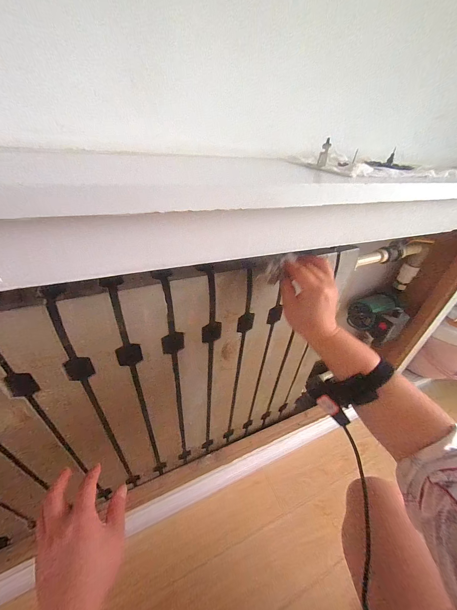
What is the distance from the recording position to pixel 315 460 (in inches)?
27.89

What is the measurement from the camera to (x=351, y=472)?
682 mm

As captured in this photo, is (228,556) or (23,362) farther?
(228,556)

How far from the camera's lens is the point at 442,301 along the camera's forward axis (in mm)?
622

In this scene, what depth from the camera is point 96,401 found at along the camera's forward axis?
361 millimetres

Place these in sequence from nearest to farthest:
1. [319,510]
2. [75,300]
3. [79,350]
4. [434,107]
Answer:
[75,300] < [79,350] < [319,510] < [434,107]

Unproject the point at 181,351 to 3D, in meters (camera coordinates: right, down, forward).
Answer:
(-0.076, 0.075, 0.380)

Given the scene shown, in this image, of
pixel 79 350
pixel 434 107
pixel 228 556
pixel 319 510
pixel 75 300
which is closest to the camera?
pixel 75 300

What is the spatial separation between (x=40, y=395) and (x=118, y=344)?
11.7 cm

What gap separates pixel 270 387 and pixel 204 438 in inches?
8.21

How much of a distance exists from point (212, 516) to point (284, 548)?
0.200 meters

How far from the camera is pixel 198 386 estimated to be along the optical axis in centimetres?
45.5

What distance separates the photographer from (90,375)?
32.8 cm

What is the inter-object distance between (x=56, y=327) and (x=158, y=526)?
1.878 feet

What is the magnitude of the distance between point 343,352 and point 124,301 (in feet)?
0.934

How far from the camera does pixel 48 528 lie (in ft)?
0.826

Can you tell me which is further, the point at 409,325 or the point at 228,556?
the point at 409,325

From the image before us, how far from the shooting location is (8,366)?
10.53 inches

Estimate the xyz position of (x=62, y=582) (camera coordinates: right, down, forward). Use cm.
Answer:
(-15.4, 25.8, 22.0)

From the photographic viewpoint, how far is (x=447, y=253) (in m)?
0.583

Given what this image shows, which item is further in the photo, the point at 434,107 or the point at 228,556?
the point at 434,107

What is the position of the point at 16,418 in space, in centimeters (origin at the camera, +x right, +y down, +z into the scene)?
(-27.8, 14.9, 31.1)

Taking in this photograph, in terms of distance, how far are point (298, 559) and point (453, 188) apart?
2.794 ft
